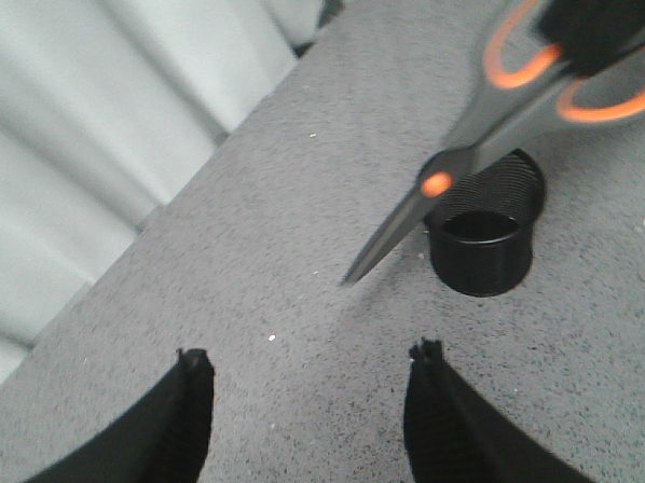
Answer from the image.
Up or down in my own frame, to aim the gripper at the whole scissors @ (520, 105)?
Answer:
up
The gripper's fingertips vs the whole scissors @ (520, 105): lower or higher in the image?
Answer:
lower
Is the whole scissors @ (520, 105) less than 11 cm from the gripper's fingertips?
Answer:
no
